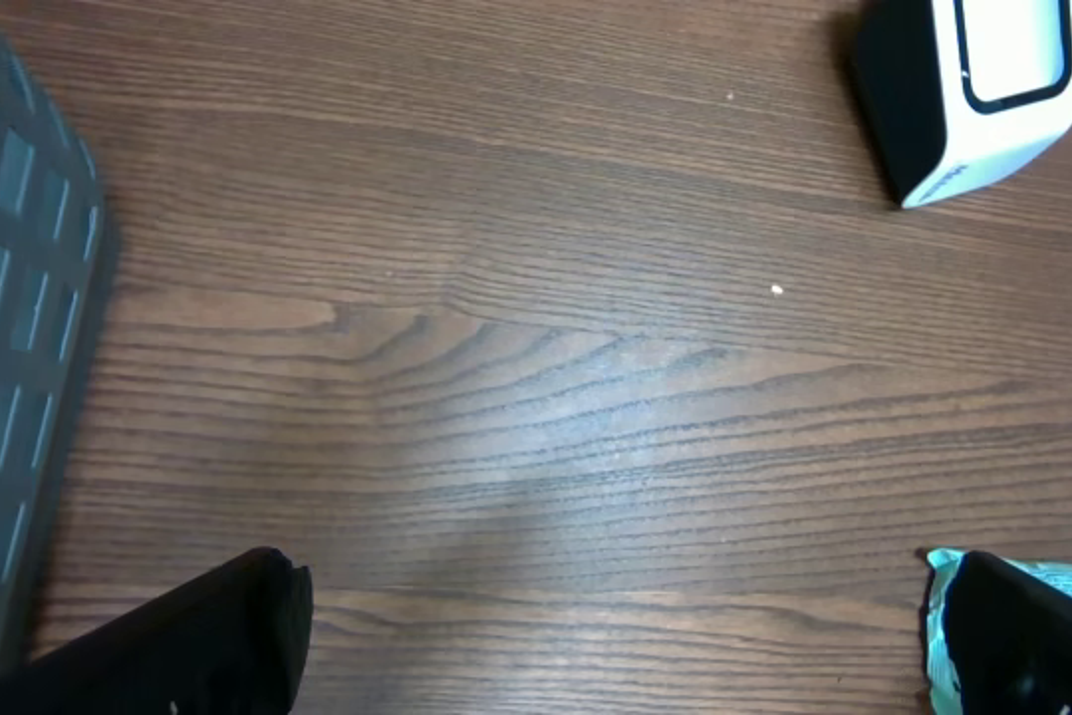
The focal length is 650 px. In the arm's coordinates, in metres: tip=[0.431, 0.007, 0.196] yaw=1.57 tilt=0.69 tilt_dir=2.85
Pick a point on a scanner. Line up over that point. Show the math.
Scanner: pixel (965, 88)
Going straight down, the gripper lands at: (498, 520)
Gap right in the image ≈ 0.206 m
Gap up in the image ≈ 0.203 m
Image right, in the arm's axes = (cos(yaw), sin(yaw)) = (cos(1.57), sin(1.57)) = (0.001, 1.000)
Image up, in the arm's axes = (-sin(yaw), cos(yaw)) = (-1.000, 0.001)
Move = gap right · image right + gap up · image up = 0.206 · (0.001, 1.000) + 0.203 · (-1.000, 0.001) = (-0.203, 0.206) m
New position = tip + move = (0.431, 0.007) + (-0.203, 0.206) = (0.228, 0.213) m
Length of the move = √((-0.203)² + 0.206²) = 0.289 m
Lined up before the move (within 0.02 m)? 0.289 ≥ 0.02, so no
